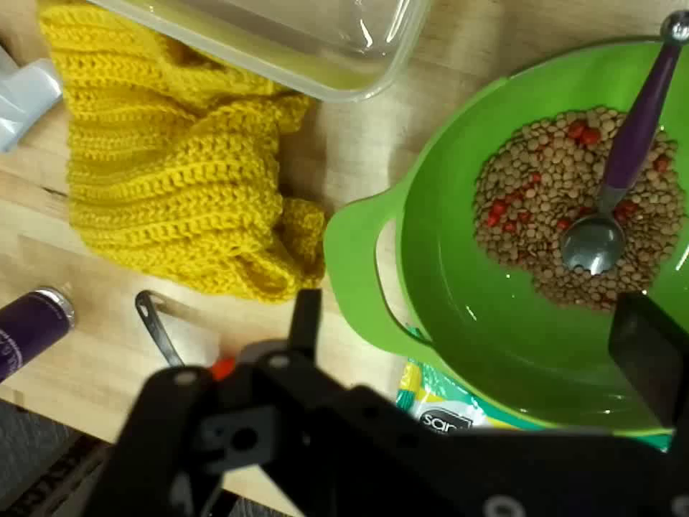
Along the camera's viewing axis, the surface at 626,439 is 9 centimeters out.
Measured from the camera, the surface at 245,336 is 42 centimeters away.
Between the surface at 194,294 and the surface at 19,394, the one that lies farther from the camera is the surface at 19,394.
